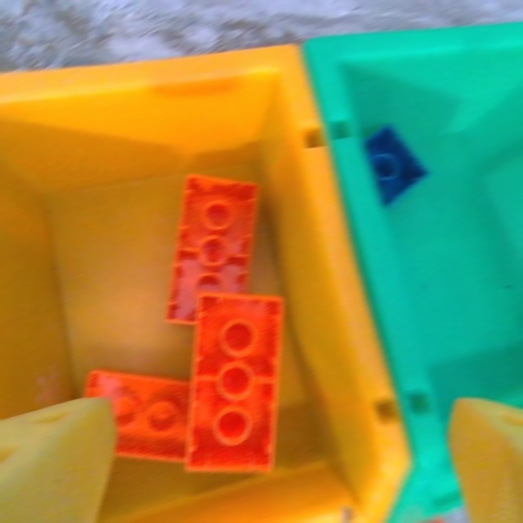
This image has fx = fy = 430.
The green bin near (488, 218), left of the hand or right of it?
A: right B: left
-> A
